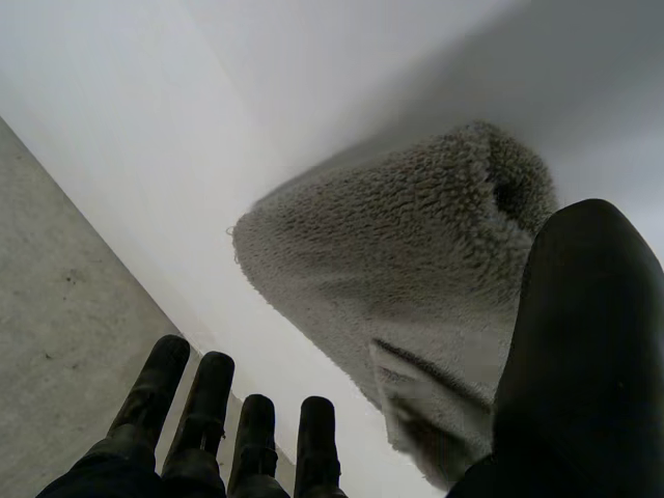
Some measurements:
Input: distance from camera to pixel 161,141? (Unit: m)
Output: 0.319 metres.
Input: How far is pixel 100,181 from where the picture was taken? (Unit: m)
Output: 0.485 metres.
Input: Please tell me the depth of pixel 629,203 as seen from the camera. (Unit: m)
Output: 0.143 metres.
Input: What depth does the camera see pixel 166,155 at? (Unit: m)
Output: 0.329 metres.
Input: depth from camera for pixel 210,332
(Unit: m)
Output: 0.597 metres.
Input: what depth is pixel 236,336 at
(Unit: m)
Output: 0.530 metres.
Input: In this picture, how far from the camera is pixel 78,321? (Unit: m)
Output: 0.637 metres.
